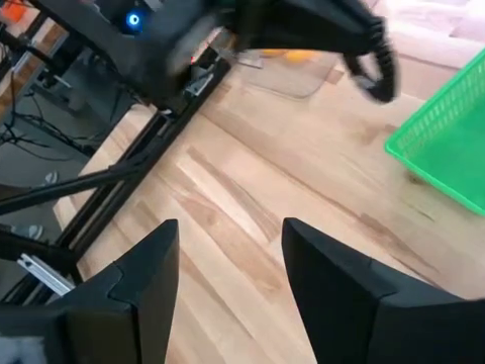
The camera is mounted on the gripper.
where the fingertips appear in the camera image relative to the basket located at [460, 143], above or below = below
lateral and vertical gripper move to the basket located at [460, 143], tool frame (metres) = 0.26 to the right; 0.03 down
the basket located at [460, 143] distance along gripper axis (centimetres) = 25
